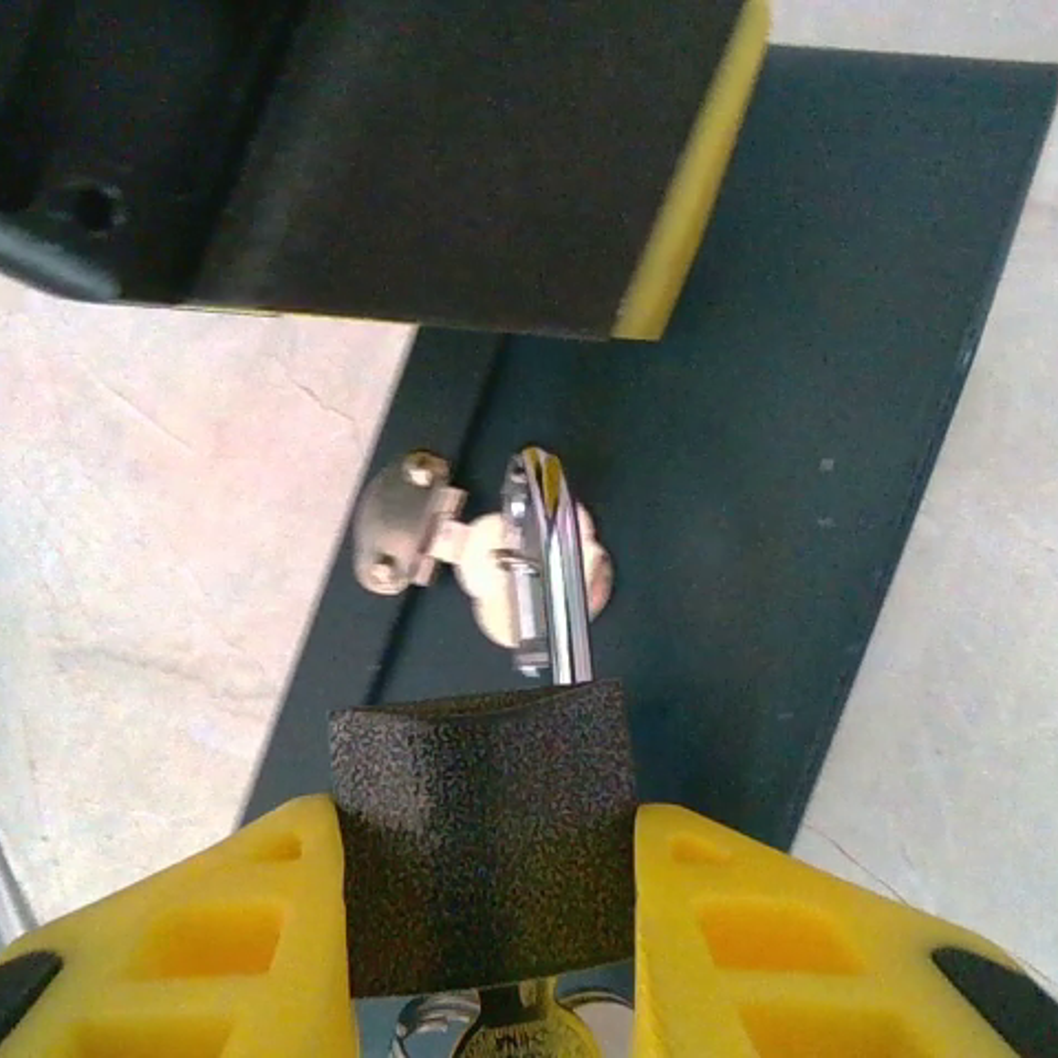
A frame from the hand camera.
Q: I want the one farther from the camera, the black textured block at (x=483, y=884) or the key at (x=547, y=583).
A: key
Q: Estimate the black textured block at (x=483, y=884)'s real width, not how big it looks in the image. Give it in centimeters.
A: 2.8
